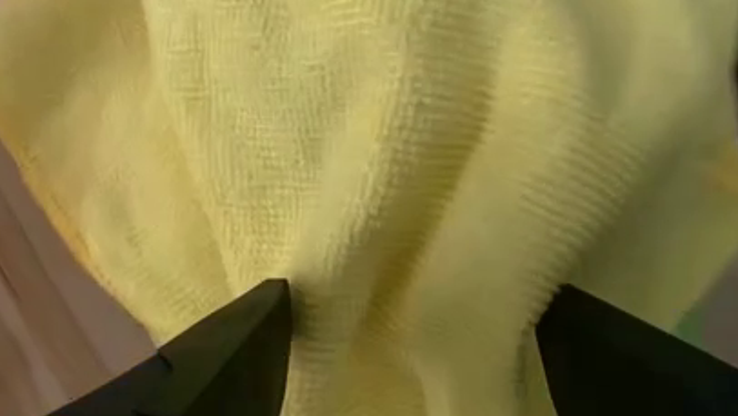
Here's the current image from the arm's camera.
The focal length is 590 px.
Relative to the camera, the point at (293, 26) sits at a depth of 111 mm.
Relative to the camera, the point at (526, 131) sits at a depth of 96 mm.
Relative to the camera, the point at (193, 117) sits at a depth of 123 mm.
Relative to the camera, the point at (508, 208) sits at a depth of 98 mm.
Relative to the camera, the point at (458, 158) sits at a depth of 102 mm.
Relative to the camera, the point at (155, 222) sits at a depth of 136 mm.
